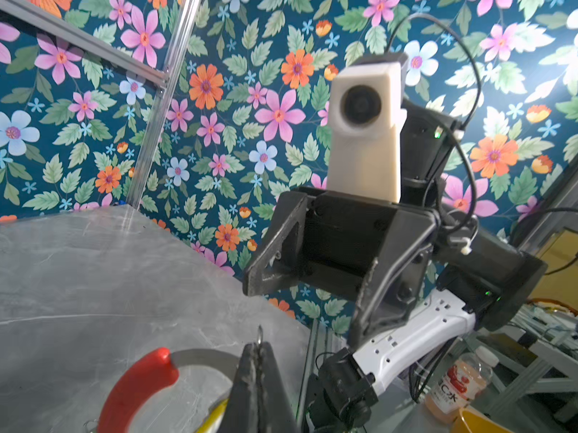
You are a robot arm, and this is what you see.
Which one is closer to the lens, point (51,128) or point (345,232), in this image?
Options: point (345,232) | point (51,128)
point (345,232)
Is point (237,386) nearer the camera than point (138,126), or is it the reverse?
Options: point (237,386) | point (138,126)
point (237,386)
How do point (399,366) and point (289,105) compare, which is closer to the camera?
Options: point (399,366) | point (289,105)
point (399,366)
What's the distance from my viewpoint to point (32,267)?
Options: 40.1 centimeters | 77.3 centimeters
40.1 centimeters
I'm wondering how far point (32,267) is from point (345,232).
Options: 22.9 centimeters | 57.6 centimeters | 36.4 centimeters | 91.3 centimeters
57.6 centimeters
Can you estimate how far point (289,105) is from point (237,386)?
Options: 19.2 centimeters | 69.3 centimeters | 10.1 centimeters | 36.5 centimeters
69.3 centimeters
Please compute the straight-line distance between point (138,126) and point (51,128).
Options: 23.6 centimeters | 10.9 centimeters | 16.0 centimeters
23.6 centimeters
